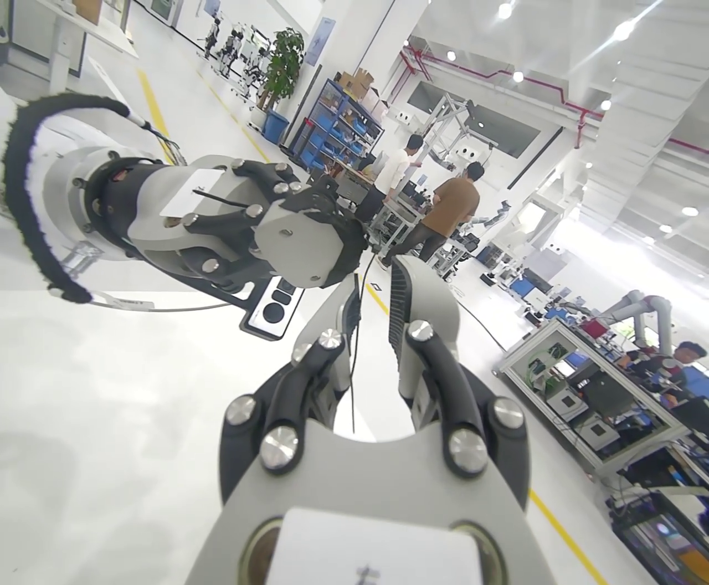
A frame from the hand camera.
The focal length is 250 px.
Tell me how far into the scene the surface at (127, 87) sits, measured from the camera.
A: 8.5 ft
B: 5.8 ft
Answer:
A
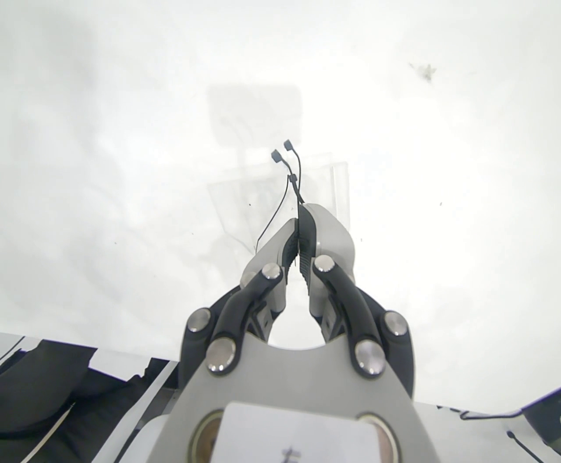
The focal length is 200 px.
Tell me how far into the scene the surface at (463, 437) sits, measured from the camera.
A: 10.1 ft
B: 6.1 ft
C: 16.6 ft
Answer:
B
